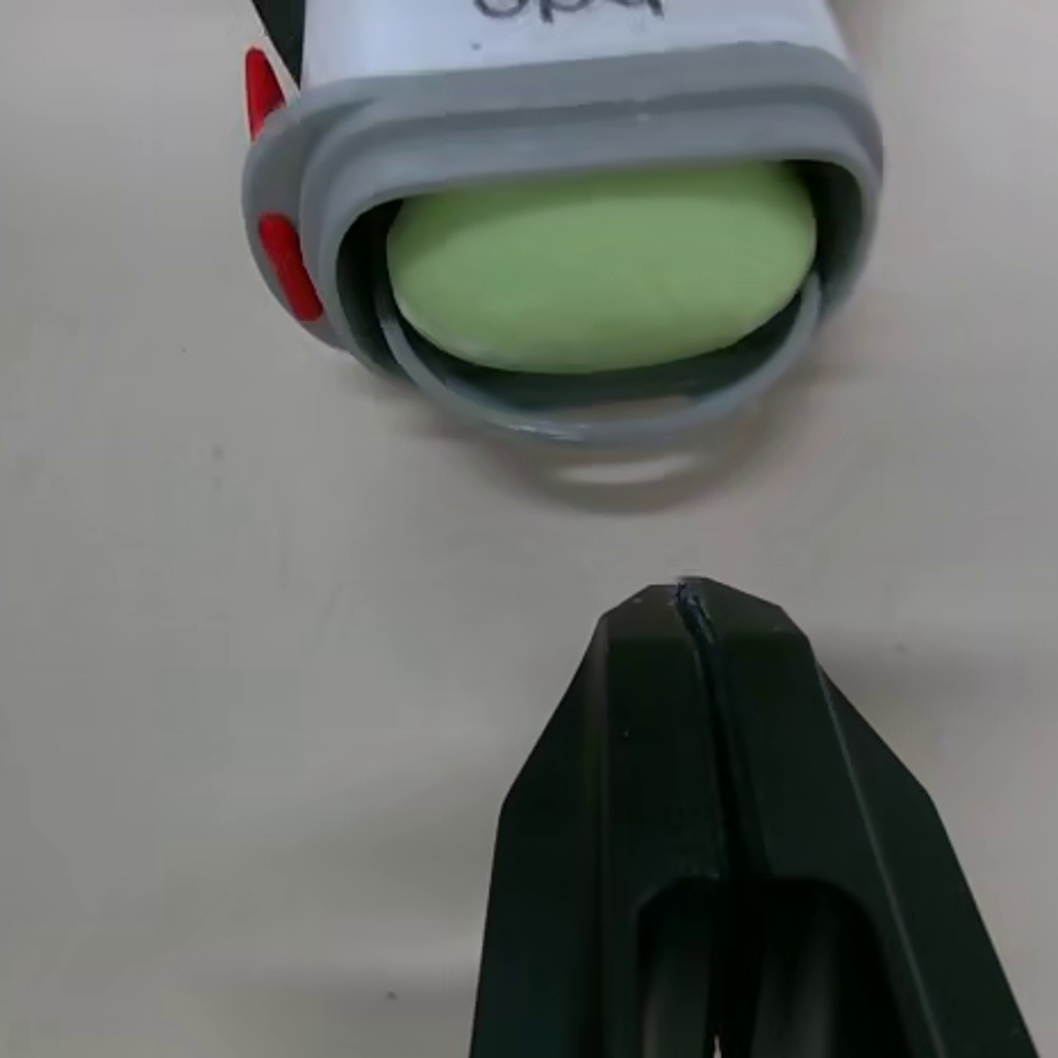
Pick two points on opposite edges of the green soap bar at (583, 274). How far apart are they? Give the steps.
True size ≈ 4.8 cm
Endpoints: (396, 295), (812, 249)
Apparent size = sqrt((812 - 396)^2 + (295 - 249)^2) = 419 px
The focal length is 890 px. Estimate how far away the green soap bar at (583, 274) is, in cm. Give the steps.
Distance = focal length * true size / apparent size = 890 * 4.8 / 419 = 10.2 cm
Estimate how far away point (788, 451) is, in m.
0.13
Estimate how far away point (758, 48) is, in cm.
8.6
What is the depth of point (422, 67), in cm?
9.1
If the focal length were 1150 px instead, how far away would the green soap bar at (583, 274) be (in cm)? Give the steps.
Distance = focal length * true size / apparent size = 1150 * 4.8 / 419 = 13.2 cm
